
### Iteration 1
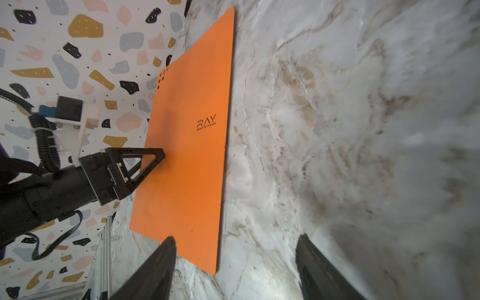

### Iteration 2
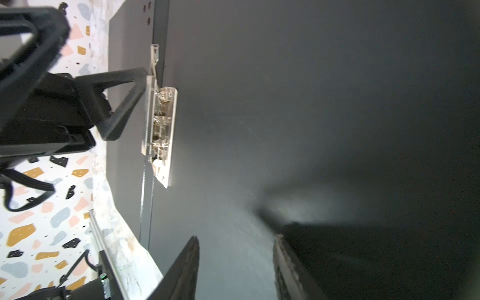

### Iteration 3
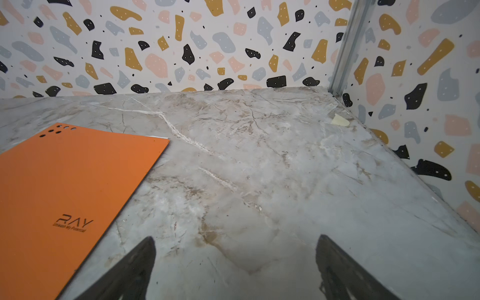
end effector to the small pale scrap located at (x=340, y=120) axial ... 10.2 in
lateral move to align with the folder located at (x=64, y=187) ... left by 9.1 in
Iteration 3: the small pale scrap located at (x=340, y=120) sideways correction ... right by 8.3 in
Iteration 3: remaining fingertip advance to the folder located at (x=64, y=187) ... 4.9 in
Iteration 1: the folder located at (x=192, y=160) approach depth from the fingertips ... 5.3 in
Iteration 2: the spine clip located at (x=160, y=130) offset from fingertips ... left by 3.2 in; up by 0.8 in; forward by 4.5 in
